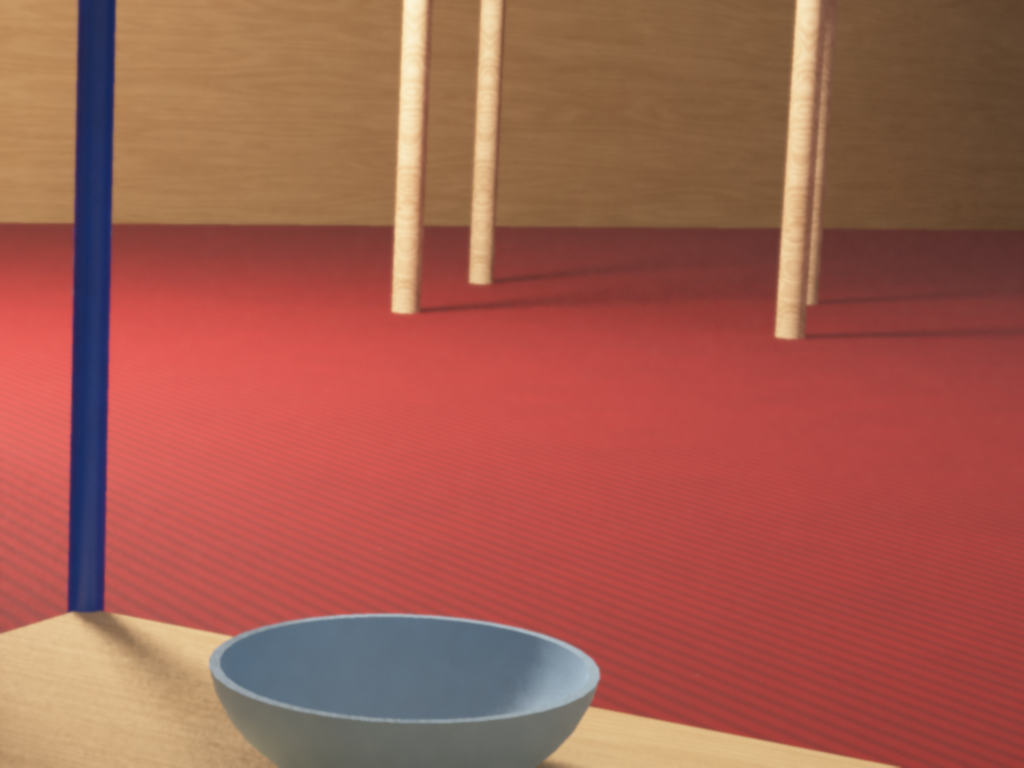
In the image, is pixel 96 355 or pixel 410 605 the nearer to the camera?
pixel 96 355

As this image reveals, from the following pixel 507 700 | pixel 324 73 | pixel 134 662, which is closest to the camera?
pixel 507 700

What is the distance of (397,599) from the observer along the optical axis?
2.726 feet

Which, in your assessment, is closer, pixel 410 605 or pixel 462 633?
pixel 462 633

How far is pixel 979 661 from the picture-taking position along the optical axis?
2.549ft

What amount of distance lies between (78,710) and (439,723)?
15.4 cm

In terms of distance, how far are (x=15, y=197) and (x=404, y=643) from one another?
2.53 m

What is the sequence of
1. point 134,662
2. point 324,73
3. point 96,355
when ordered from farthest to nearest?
point 324,73 → point 96,355 → point 134,662

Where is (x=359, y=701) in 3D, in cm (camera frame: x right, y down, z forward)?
(-4.6, 9.6, 60.2)

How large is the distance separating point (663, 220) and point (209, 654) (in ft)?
10.17

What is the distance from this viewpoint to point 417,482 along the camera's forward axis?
1091 millimetres

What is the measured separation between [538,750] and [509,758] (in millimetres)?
11

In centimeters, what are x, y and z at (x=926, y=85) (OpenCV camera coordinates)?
(84.5, -60.8, 407.0)

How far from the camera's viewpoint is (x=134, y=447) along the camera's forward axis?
1157mm

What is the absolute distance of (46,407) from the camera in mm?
1287

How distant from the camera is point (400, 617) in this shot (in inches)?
24.20

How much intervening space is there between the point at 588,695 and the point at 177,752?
4.89 inches

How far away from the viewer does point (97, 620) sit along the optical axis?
2.356 ft

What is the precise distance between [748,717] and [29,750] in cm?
24.9

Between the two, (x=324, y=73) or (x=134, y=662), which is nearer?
(x=134, y=662)

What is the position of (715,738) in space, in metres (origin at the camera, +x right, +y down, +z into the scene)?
(0.063, 0.109, 0.615)

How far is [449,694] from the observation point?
605 mm

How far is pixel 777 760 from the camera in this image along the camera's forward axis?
0.60 metres
